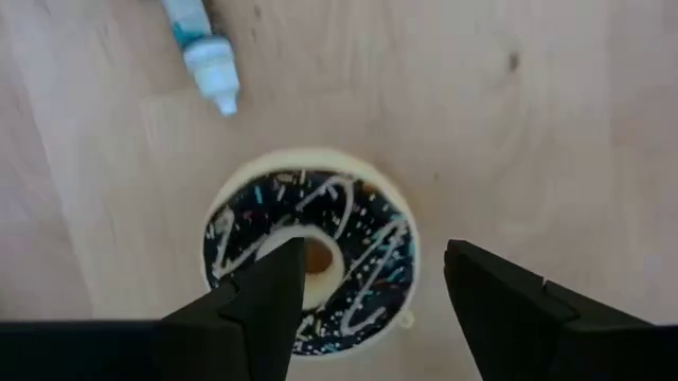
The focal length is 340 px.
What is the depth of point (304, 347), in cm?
13.0
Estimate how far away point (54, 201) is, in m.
0.155
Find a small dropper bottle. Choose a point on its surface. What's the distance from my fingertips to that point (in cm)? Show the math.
Where the fingertips would meet: at (374, 251), depth ≈ 10.9 cm
Small dropper bottle: at (201, 48), depth ≈ 12.9 cm
Forward = object depth - fingertip depth = 12.9 - 10.9 = 2.0 cm
Right of the fingertips ≈ -6.3 cm
Down from the fingertips ≈ -7.3 cm
Distance = sqrt(forward^2 + right^2 + down^2) = sqrt(2.0^2 + (-6.3)^2 + (-7.3)^2) = 9.8 cm
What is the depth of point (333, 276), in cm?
12.3
